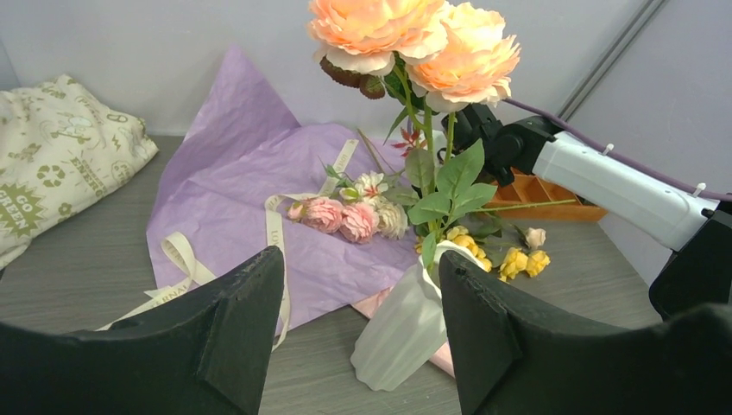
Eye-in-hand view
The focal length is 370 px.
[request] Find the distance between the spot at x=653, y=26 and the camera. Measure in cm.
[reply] 79.3 cm
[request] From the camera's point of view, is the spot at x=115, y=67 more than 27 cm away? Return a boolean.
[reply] true
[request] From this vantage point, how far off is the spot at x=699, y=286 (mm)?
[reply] 371 mm
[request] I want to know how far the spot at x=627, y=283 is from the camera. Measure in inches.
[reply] 30.6 in
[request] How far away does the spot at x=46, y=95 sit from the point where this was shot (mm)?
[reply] 555 mm
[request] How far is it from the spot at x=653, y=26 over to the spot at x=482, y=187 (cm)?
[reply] 81.8 cm
